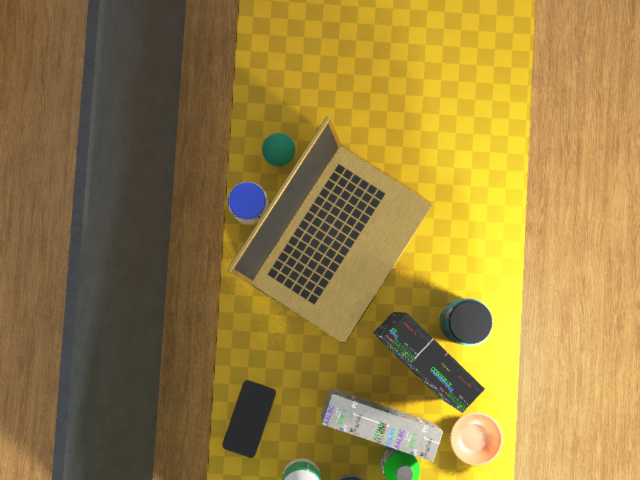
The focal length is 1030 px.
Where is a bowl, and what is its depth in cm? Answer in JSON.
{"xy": [476, 438], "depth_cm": 203.1}
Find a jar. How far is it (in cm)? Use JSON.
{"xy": [248, 202], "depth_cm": 196.0}
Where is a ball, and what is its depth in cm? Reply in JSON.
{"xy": [278, 149], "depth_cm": 200.2}
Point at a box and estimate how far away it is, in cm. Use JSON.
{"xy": [429, 360], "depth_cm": 176.9}
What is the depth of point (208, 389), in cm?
295.3
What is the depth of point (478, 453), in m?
2.03
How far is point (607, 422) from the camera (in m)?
2.96
